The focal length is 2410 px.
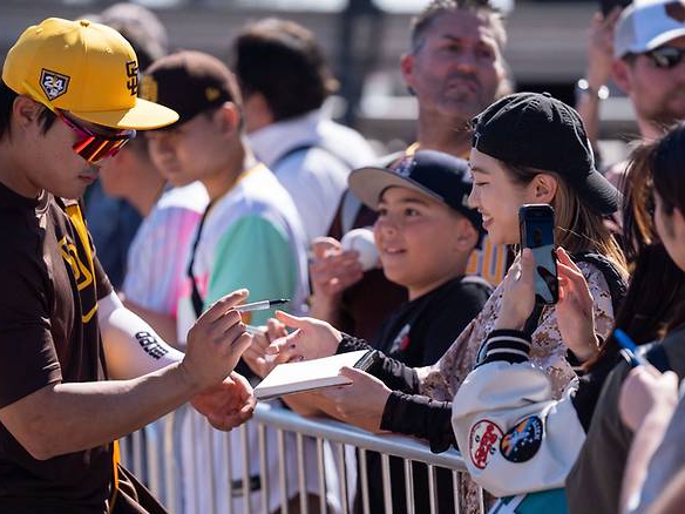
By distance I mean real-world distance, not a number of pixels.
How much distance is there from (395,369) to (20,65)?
1469 millimetres

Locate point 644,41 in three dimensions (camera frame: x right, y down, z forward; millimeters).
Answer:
(1339, -954, 10681)

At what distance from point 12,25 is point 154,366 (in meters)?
17.2

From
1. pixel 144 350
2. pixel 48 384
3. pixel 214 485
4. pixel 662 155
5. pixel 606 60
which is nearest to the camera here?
pixel 662 155

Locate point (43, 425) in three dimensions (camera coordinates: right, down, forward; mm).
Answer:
(-762, 430, 6157)

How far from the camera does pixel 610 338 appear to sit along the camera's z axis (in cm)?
544

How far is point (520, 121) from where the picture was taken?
662 cm

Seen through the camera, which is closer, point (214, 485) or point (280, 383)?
point (280, 383)

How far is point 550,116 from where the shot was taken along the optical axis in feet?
21.8

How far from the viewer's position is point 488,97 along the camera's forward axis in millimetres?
10713

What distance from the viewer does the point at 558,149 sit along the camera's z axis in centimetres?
664

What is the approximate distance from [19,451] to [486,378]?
144 centimetres

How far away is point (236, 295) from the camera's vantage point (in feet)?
21.6

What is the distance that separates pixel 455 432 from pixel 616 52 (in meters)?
5.37

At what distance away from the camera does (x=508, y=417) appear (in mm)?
5699

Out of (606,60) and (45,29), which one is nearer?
(45,29)

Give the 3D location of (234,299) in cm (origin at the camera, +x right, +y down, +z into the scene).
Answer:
(-30, 12, 660)

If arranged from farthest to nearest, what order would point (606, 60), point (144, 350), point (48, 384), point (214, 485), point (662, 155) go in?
point (606, 60) → point (214, 485) → point (144, 350) → point (48, 384) → point (662, 155)

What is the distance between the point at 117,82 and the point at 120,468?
1.25m

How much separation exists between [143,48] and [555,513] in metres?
7.66

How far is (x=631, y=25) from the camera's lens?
1087cm

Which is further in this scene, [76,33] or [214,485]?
[214,485]

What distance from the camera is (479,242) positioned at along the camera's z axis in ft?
29.9
